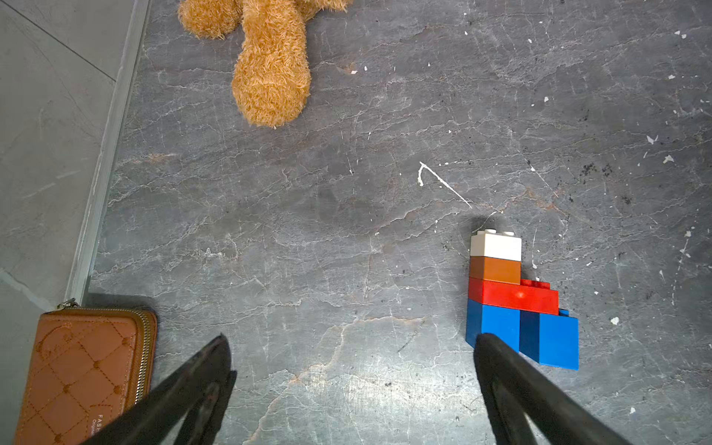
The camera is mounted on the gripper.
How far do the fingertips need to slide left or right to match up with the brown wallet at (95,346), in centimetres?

left: 23.6 centimetres

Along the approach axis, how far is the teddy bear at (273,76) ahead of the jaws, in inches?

7.6 inches

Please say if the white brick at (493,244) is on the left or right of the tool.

right

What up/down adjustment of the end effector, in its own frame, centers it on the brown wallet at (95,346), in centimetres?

down: 11.5 centimetres

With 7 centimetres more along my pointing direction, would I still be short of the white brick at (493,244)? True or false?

true

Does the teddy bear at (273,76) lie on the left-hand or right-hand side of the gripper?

left

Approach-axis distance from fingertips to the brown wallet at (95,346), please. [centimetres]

8.8 centimetres

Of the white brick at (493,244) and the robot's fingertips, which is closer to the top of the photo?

the white brick at (493,244)

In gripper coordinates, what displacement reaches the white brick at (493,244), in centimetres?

right: 12.3 centimetres; down: 3.5 centimetres; forward: 12.3 centimetres

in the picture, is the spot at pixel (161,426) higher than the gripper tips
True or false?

false

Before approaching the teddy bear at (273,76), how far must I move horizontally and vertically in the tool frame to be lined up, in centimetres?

left: 7.5 centimetres; up: 9.0 centimetres

